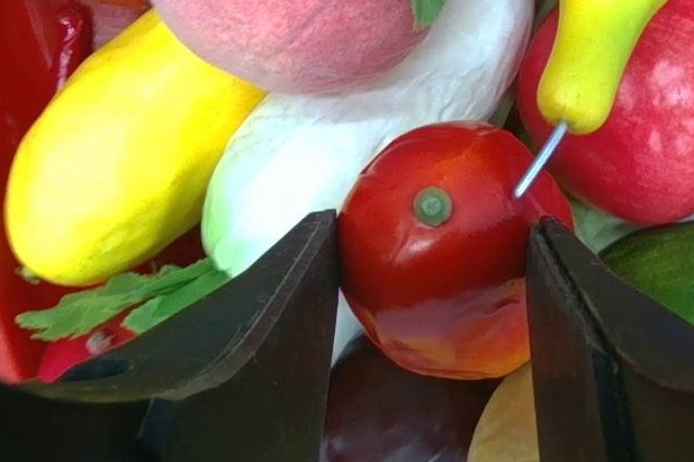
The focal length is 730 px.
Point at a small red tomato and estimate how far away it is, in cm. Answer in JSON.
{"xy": [433, 224], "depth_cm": 13.5}
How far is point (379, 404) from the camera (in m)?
0.220
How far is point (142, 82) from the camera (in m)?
0.209
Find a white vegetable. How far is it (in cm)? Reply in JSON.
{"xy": [308, 139], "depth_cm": 19.7}
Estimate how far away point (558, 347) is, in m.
0.101
